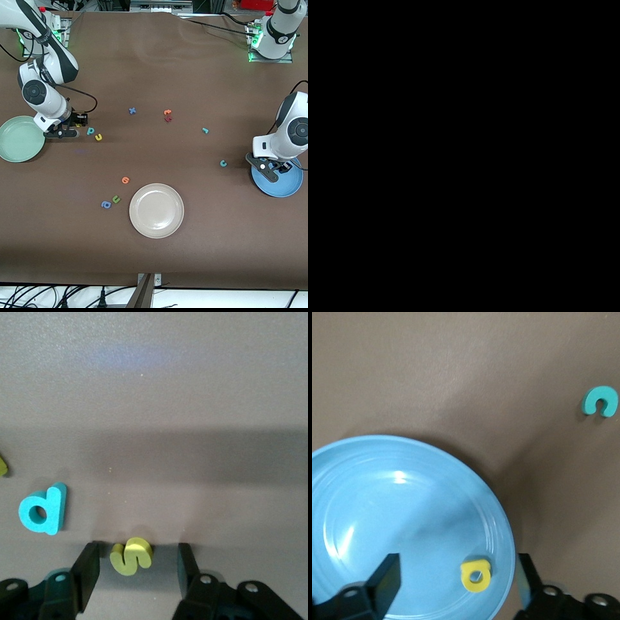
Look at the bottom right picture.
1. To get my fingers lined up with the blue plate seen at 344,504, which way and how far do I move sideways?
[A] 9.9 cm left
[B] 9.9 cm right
A
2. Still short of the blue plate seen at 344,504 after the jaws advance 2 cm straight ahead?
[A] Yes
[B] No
A
